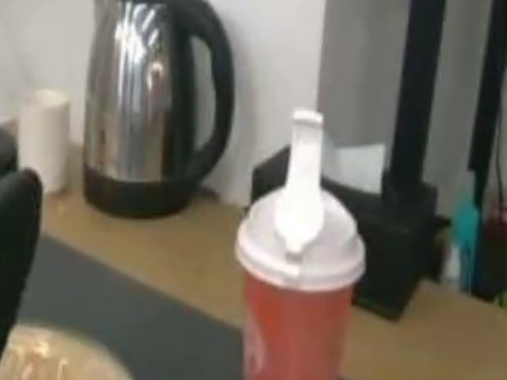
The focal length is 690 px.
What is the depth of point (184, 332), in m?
0.733
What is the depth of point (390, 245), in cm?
77.7
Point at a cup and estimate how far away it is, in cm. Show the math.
Pixel: (302, 255)
Edge pixels: (245, 328), (347, 326)
Size in pixels = sqrt((347 - 245)^2 + (328 - 326)^2) = 102 px
Physical size ≈ 7.0 cm
Depth = focal length * physical size / size in pixels = 690 * 7.0 / 102 = 47.4 cm
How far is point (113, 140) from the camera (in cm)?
90.6
